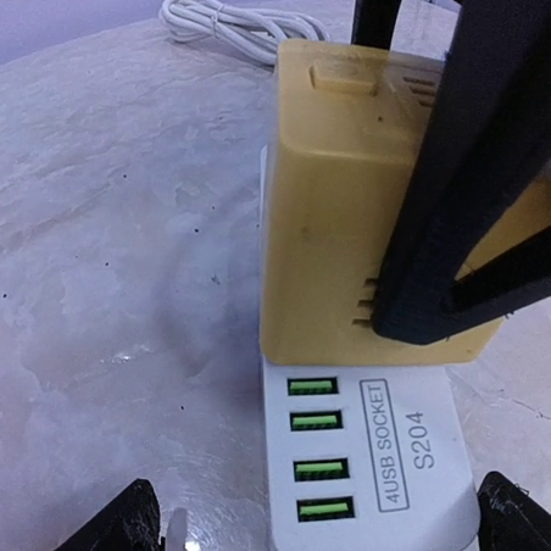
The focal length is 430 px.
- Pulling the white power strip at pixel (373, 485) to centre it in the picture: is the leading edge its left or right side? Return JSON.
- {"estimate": "left"}
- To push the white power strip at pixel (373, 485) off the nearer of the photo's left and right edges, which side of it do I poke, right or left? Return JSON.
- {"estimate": "left"}
